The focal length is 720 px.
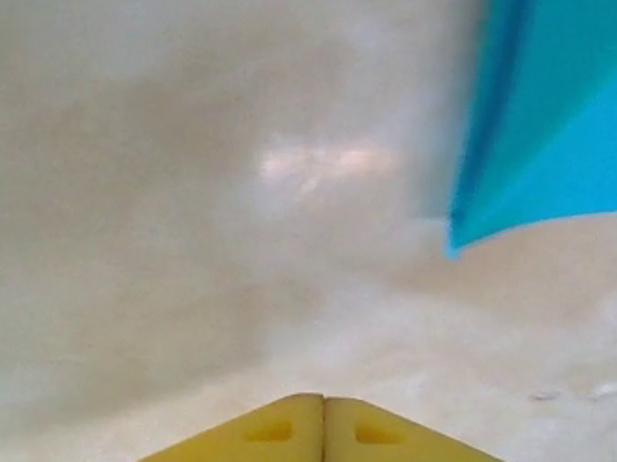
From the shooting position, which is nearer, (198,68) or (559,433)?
(198,68)

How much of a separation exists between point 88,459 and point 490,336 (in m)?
0.066

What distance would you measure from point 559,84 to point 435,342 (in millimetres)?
45

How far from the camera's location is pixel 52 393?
93 millimetres

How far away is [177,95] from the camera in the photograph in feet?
0.259

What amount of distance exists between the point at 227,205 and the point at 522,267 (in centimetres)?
5.4

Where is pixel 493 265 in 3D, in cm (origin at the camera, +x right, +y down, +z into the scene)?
(2.9, 0.5, 11.4)

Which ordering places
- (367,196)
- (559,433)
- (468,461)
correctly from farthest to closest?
(559,433) > (367,196) > (468,461)

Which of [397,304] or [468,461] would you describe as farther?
[397,304]

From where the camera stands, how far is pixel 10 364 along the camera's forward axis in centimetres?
8.8

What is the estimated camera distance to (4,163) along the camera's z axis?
7.5 cm

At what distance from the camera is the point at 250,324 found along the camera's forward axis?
0.100m

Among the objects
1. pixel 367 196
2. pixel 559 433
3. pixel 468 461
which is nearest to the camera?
pixel 468 461

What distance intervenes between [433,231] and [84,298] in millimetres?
49

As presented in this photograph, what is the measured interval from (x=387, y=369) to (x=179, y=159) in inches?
2.09

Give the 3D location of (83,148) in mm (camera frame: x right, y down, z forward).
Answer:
(-24, -9, 78)

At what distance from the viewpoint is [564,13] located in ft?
0.307

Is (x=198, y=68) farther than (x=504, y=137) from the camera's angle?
No

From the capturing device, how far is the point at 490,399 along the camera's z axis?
13.2 cm

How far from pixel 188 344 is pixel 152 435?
0.053 feet

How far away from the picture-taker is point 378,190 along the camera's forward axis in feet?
0.319

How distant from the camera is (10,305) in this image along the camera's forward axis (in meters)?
0.084

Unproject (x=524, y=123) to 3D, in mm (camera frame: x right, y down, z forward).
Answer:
(31, -15, 100)
